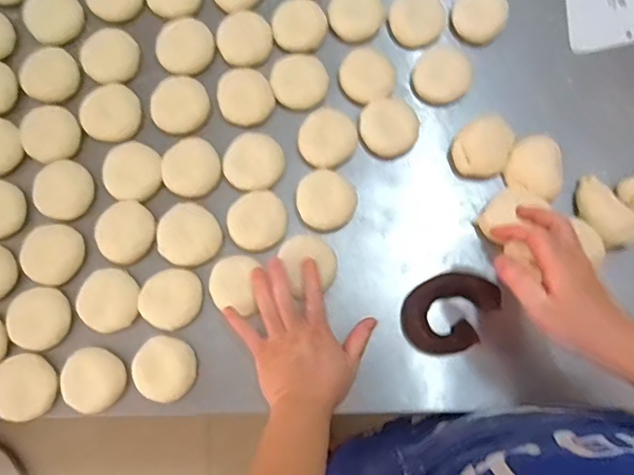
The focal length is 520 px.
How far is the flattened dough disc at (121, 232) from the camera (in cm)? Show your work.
Opposite edges: (125, 200), (125, 265)
Actual span ~ 7.4 cm
Span in the image = 265 - 200 = 65 px
Depth = focal length * actual span / span in the image = 520 * 7.4 / 65 = 59.2 cm
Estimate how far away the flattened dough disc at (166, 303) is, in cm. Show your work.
Opposite edges: (138, 298), (202, 298)
Actual span ~ 7.2 cm
Span in the image = 202 - 138 = 64 px
Depth = focal length * actual span / span in the image = 520 * 7.2 / 64 = 58.5 cm
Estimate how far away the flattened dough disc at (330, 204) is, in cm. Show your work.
Opposite edges: (326, 169), (326, 231)
Actual span ~ 7.2 cm
Span in the image = 231 - 169 = 62 px
Depth = focal length * actual span / span in the image = 520 * 7.2 / 62 = 60.4 cm
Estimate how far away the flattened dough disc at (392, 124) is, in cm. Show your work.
Opposite edges: (389, 97), (388, 159)
Actual span ~ 7.3 cm
Span in the image = sqrt((389 - 388)**2 + (159 - 97)**2) = 62 px
Depth = focal length * actual span / span in the image = 520 * 7.3 / 62 = 61.2 cm
